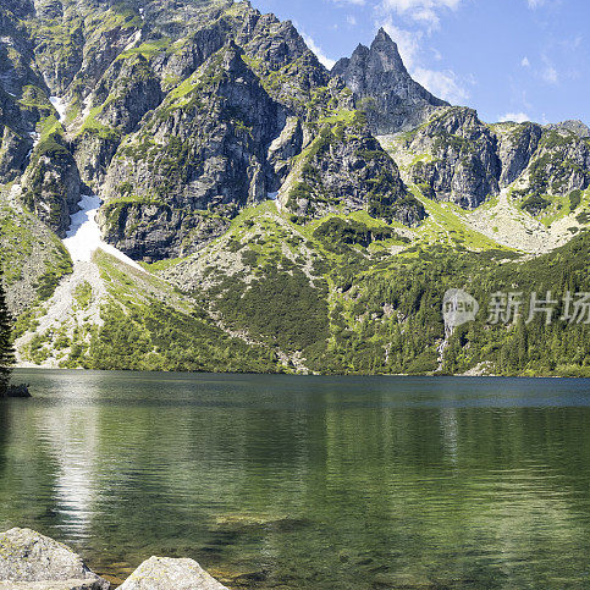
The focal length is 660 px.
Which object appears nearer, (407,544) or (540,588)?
(540,588)

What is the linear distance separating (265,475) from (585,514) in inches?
706

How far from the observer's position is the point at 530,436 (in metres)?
70.7

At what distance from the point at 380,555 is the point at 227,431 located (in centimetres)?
4541

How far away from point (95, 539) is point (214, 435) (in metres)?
39.9

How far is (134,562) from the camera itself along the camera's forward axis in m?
21.8

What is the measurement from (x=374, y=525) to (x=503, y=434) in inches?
1882

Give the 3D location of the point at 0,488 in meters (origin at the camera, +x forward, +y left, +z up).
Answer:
(32.54, 15.13, -9.94)

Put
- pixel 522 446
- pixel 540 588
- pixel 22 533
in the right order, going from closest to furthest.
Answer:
pixel 22 533, pixel 540 588, pixel 522 446

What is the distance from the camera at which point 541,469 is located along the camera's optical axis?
47816mm

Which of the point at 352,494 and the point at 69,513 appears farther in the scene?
the point at 352,494

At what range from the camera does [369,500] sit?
35.1m

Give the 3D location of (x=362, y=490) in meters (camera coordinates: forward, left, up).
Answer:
(37.89, -3.68, -11.06)

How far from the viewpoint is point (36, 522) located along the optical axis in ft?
85.4

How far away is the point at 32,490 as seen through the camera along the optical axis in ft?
107

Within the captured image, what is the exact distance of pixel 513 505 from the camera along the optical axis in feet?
115

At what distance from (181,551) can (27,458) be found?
23.3m

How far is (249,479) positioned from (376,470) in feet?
31.8

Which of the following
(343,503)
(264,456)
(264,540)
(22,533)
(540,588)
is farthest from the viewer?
(264,456)

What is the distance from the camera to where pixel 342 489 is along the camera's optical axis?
38.1 metres

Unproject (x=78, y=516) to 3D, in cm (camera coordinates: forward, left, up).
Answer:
(2794, 944, -966)

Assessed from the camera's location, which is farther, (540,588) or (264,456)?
(264,456)

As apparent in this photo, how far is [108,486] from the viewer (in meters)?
35.3
